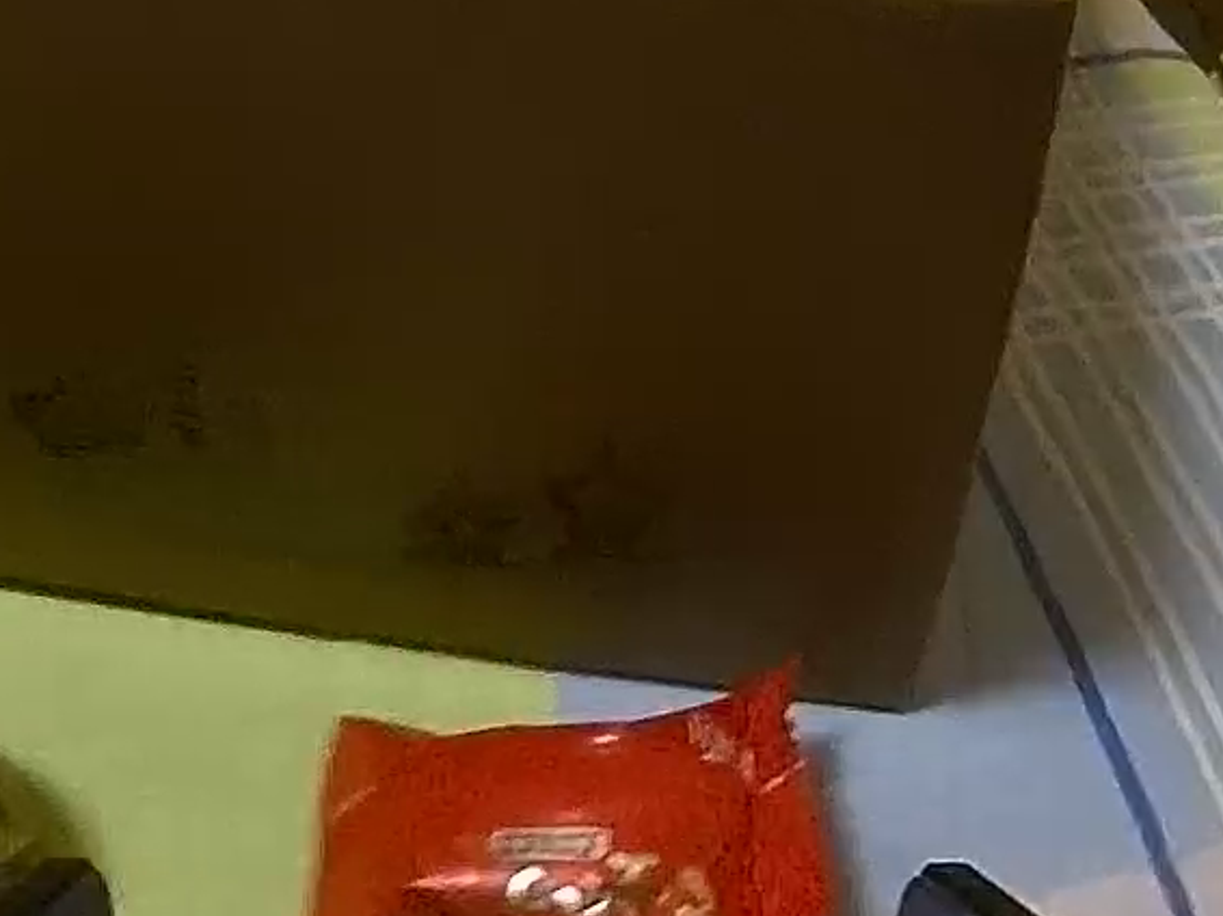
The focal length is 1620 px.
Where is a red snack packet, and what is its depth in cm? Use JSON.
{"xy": [642, 865], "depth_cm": 17.9}
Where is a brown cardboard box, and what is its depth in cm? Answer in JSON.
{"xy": [307, 18], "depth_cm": 14.9}
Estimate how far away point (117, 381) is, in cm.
19.9
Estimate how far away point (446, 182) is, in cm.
16.2
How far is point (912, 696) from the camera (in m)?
0.219
